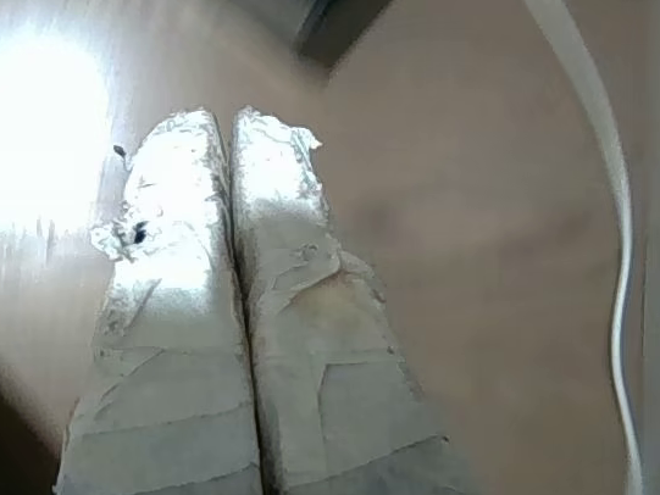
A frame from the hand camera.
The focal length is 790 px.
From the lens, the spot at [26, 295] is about 0.620 m away.
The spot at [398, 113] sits 0.688 m from the camera.
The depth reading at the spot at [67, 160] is 0.627 m.
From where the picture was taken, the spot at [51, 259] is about 0.625 m away.
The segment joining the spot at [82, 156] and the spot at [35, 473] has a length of 0.263 m.
